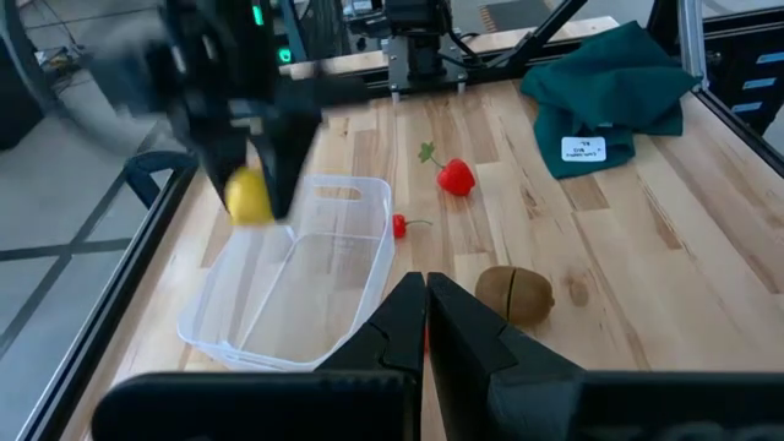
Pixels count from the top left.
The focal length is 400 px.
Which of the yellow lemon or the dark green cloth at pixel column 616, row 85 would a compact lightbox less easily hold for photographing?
the dark green cloth
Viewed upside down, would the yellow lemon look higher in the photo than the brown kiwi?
no
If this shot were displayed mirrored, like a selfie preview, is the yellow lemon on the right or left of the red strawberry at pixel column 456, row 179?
right
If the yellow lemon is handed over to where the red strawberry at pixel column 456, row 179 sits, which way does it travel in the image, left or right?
right
